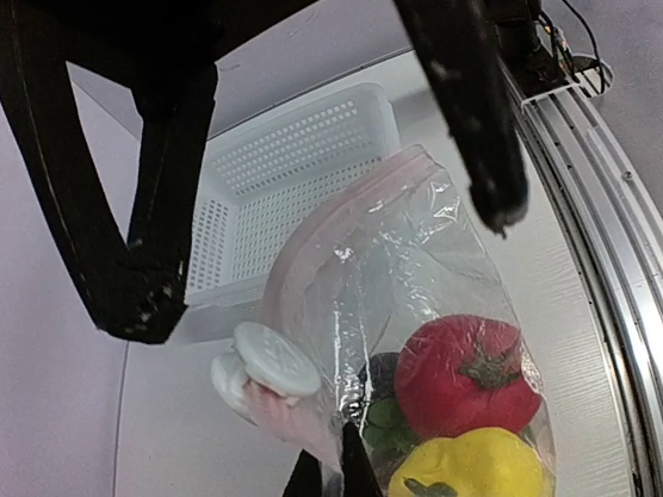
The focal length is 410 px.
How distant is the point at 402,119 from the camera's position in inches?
23.81

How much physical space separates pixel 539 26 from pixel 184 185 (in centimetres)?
62.8

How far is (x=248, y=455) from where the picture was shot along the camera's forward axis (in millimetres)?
455

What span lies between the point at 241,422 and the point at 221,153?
0.40m

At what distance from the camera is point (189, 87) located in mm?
93

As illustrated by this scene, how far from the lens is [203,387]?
53.7 cm

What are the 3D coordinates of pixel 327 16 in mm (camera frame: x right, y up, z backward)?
(-8, 420, -652)

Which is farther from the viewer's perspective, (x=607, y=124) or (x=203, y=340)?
(x=203, y=340)

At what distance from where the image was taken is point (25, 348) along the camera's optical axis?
1.636 ft

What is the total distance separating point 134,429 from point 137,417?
0.071ft

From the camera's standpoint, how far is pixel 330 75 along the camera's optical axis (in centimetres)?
75.6

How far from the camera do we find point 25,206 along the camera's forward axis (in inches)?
21.96

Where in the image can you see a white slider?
[266,365]

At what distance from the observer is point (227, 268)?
24.07 inches

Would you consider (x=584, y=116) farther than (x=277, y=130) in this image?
No

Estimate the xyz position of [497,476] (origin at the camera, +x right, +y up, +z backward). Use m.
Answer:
(0.067, -0.093, -0.138)

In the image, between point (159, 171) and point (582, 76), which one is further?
point (582, 76)

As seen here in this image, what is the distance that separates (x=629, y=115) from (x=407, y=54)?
0.41 metres

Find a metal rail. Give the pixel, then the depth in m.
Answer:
(631, 312), 0.324 m

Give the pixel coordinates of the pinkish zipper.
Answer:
(321, 234)
